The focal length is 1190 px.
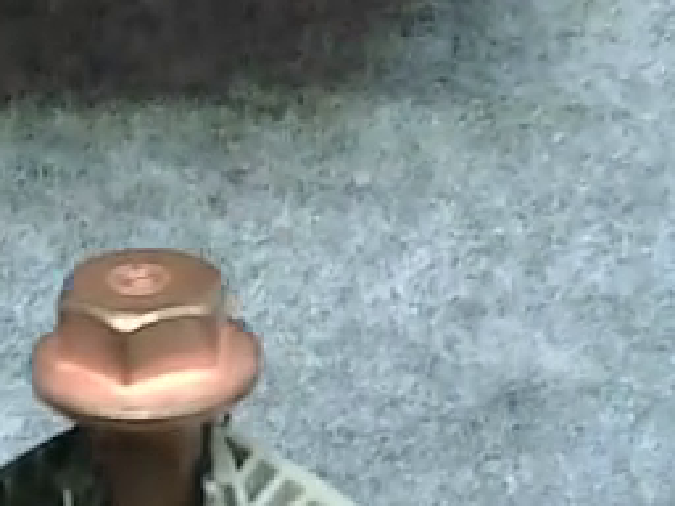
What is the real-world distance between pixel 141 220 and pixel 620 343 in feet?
0.290

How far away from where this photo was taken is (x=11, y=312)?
0.181m

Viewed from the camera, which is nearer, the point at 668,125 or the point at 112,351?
the point at 112,351

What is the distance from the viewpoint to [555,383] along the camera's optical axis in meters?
0.214

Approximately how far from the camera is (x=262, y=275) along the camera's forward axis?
194 millimetres

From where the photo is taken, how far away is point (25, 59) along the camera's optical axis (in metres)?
0.178

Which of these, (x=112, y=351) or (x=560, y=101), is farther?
(x=560, y=101)

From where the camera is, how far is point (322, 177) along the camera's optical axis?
19.7cm

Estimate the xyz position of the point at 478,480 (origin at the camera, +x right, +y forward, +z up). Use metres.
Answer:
(0.024, 0.211, -0.040)

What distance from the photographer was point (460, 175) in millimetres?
205

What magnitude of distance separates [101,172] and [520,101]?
7.2cm

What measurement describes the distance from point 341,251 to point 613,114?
53mm

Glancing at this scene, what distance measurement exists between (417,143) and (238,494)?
9.7 centimetres

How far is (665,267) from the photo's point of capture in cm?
22.0

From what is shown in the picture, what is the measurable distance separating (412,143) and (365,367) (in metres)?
0.038

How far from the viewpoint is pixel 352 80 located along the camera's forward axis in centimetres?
19.7

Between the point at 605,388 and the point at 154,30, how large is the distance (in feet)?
0.330

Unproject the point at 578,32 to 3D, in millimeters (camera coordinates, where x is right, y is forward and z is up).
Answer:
(40, 210, 37)

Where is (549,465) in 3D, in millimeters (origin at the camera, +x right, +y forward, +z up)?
(37, 215, -37)

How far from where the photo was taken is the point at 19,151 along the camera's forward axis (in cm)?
17.9
